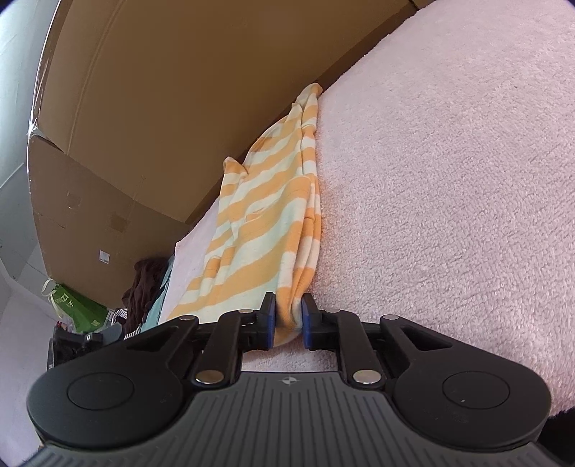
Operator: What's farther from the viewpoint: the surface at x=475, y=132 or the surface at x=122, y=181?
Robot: the surface at x=122, y=181
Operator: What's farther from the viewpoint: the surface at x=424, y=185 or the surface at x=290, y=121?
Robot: the surface at x=290, y=121
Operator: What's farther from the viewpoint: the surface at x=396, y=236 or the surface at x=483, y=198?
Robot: the surface at x=396, y=236
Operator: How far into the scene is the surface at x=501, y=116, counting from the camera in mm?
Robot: 102 mm
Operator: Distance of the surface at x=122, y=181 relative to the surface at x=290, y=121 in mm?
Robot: 417 mm
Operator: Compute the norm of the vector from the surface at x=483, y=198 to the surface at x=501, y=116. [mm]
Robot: 56 mm
